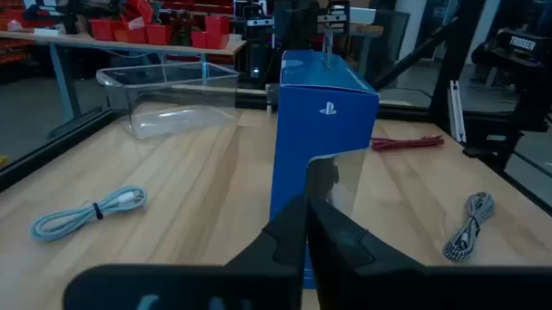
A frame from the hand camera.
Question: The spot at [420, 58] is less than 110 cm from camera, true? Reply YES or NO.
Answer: YES

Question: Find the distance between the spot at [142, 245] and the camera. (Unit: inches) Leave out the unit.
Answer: 12.1

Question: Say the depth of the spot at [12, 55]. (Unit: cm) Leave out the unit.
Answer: 388.6

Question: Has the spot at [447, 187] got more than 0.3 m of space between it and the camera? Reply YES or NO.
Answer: YES

